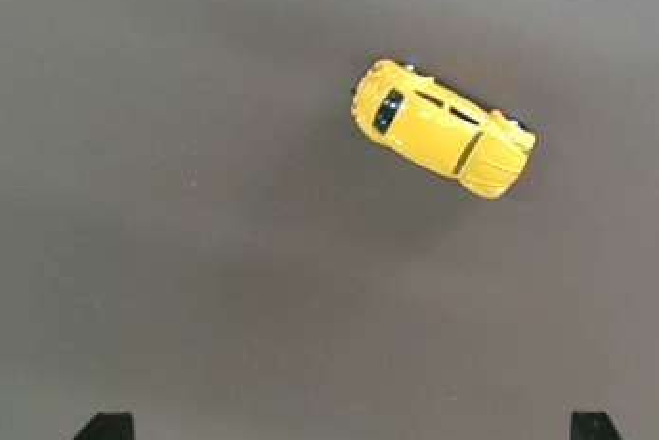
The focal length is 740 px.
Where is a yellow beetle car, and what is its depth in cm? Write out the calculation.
Position in the image: (442, 127)
Edges: (355, 86), (523, 170)
Apparent span = sqrt((523 - 355)^2 + (170 - 86)^2) = 188 px
True span: about 10.6 cm
Distance = focal length * true span / apparent span = 740 * 10.6 / 188 = 41.7 cm
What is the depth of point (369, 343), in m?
0.488
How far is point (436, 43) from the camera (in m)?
0.423
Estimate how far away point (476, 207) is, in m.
0.454
